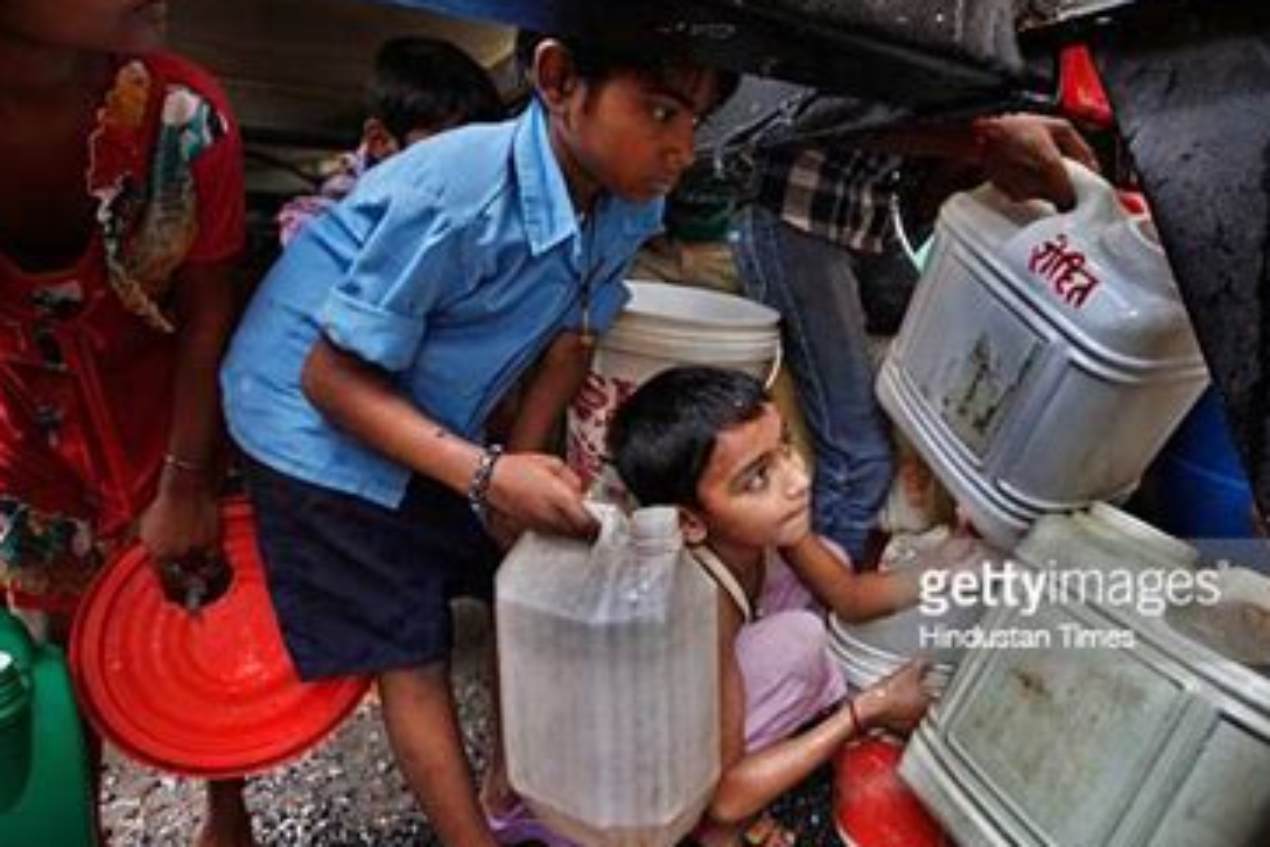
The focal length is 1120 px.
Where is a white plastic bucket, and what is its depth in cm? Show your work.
Pixel: (662, 348)
Edge pixels: (568, 428), (746, 299)
Apparent size = sqrt((746 - 568)^2 + (428 - 299)^2) = 220 px
Actual size ≈ 27.5 cm
Depth = focal length * actual size / apparent size = 1120 * 27.5 / 220 = 140.0 cm
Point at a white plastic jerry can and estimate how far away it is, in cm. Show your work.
Pixel: (1040, 355)
Edge pixels: (998, 544), (1086, 169)
Apparent size = sqrt((1086 - 998)^2 + (544 - 169)^2) = 385 px
Actual size ≈ 42.8 cm
Depth = focal length * actual size / apparent size = 1120 * 42.8 / 385 = 124.5 cm
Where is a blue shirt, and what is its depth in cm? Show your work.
Pixel: (428, 295)
Edge pixels: (232, 435), (659, 204)
Apparent size = sqrt((659 - 232)^2 + (435 - 204)^2) = 485 px
Actual size ≈ 45.6 cm
Depth = focal length * actual size / apparent size = 1120 * 45.6 / 485 = 105.3 cm
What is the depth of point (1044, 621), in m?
1.158
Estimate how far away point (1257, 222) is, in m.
0.738
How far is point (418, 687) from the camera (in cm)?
113.8
